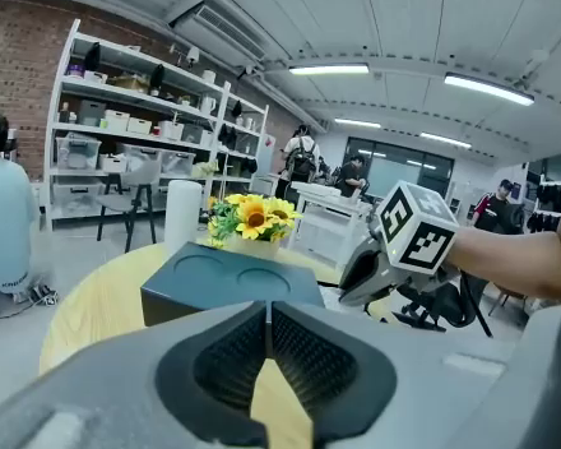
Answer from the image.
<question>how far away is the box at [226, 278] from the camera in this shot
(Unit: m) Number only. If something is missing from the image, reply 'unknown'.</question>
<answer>0.27</answer>
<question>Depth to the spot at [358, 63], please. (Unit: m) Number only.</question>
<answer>1.98</answer>
